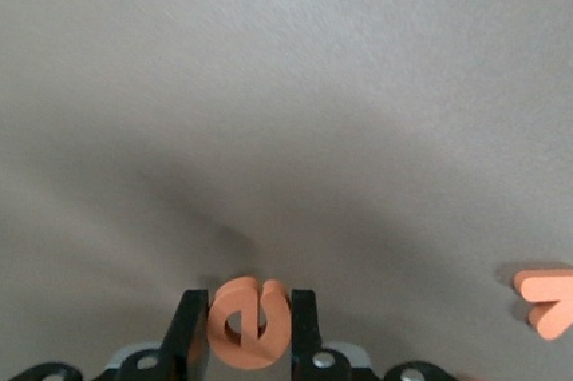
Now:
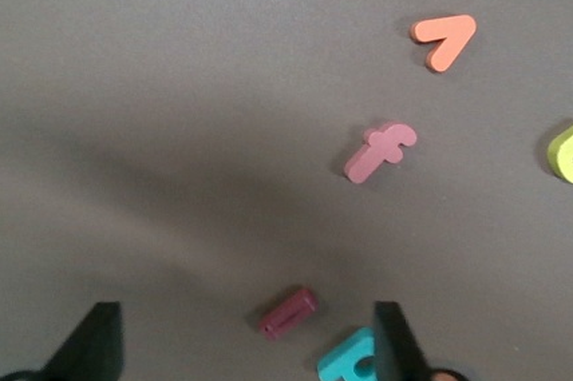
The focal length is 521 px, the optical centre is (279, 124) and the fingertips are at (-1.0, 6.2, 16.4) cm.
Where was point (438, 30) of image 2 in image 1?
[551, 290]
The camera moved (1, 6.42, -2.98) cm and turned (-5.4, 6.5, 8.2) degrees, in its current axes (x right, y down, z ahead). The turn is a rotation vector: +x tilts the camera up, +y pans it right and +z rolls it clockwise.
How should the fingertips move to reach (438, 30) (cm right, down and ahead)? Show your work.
Match in image 1: (551, 290)
Lens distortion: small
With the camera's turn undone = (551, 290) rotated by (5.4, -6.5, -8.2) degrees = (491, 197)
Shift in y = 197 - 30 = 167 px
Pixels from centre = 197 - 124 = 73 px
Depth = (focal length × move down - pixels from centre × move ahead) / shift = (521 × 6.42 - 73 × (-2.98)) / 167 = (3344.82 - (-217.54)) / 167 = 3562.36 / 167 = 21.3 cm
Right of the camera = (x - centre x) × depth / focal length = (438 - 279) × 21.3 / 521 = 6.5 cm
Down from the camera = (y - centre y) × depth / focal length = (30 - 124) × 21.3 / 521 = -3.8 cm
Offset = (right, down, depth) - fingertips = (6.5, -3.8, 21.3) - (-1.0, 6.2, 16.4) = (7.5, -10.0, 4.9) cm
If I closed now, would that point be between the fingertips? no
